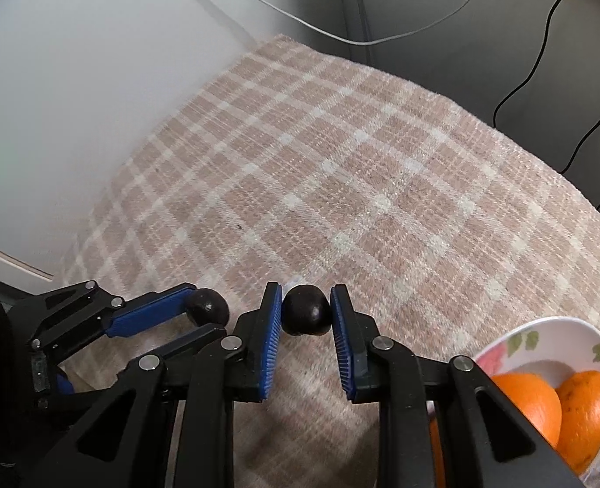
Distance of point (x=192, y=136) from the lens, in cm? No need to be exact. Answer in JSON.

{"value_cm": 24}

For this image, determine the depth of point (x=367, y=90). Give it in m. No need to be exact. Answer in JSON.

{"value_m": 0.21}

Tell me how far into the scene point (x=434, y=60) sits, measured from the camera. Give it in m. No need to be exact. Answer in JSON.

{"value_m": 0.28}

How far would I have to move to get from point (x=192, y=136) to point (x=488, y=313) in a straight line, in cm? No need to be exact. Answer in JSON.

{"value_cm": 29}

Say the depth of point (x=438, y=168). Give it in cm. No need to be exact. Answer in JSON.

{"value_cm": 17}

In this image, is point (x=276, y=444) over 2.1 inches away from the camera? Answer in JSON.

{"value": true}

